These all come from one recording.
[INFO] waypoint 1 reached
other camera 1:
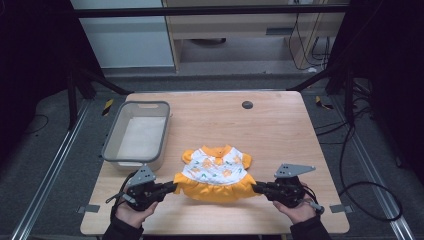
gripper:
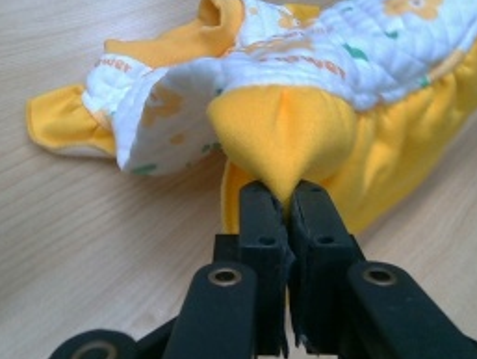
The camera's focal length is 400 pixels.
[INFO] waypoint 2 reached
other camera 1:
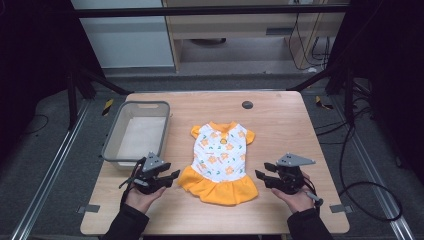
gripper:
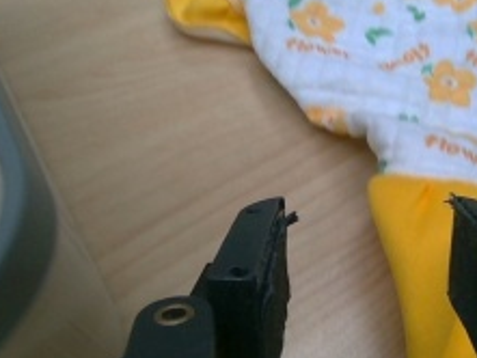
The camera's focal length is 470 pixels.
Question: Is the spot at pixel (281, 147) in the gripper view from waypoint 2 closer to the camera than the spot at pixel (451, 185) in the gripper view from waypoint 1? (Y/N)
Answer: Y

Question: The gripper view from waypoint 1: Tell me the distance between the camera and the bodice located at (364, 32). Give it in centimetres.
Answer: 18.4

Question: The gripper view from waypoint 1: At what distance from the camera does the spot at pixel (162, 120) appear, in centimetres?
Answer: 17.7

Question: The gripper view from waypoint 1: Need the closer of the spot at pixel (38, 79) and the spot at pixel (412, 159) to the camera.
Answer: spot at pixel (412, 159)

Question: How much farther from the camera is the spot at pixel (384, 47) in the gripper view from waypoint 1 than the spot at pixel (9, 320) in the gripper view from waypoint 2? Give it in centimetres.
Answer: 8.1

